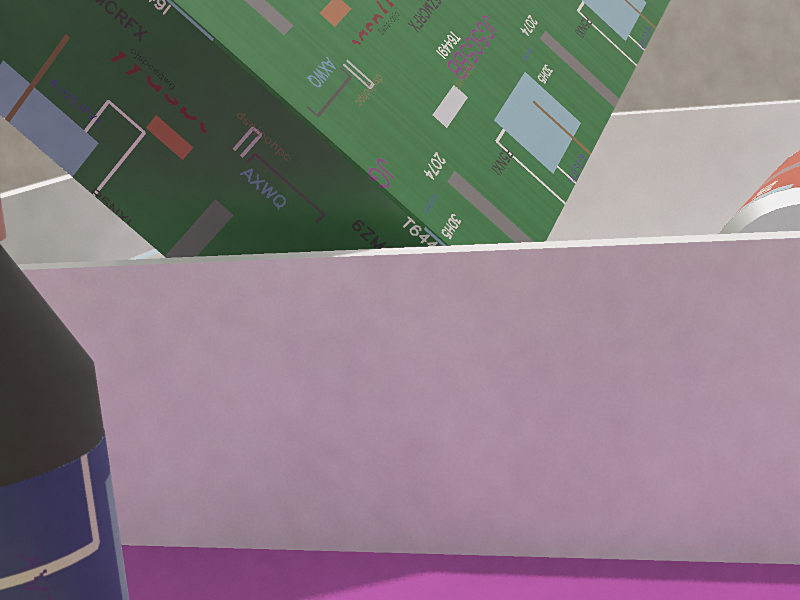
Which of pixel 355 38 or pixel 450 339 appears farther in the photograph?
pixel 355 38

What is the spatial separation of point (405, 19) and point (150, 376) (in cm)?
12.0

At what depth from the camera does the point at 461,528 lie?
1.306ft

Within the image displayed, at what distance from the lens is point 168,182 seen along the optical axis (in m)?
0.421

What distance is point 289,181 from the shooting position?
408 mm

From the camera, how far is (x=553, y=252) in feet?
1.229

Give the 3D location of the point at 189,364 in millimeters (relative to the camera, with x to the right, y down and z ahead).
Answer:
(-53, 16, 414)

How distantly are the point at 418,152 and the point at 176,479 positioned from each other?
105 millimetres

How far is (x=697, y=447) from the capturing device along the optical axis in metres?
0.373

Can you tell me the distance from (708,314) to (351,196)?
0.309ft

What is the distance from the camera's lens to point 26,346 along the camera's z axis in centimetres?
25.6

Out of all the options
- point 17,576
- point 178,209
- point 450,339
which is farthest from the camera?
point 178,209

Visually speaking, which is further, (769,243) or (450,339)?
(450,339)

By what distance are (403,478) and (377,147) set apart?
0.082 meters

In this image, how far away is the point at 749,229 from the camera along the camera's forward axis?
0.467 meters

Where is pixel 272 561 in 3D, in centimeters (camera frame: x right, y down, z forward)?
(-3.2, 6.5, 40.9)

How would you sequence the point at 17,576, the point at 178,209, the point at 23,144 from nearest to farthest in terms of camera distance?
the point at 17,576 → the point at 178,209 → the point at 23,144

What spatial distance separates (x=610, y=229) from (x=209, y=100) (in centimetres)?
29.9

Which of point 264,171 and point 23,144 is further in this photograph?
point 23,144

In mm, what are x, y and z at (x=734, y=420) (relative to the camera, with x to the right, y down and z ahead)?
(75, 27, 369)

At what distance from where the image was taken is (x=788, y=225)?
0.463 m

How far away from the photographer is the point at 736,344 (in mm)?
365

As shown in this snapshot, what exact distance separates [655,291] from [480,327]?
43 mm
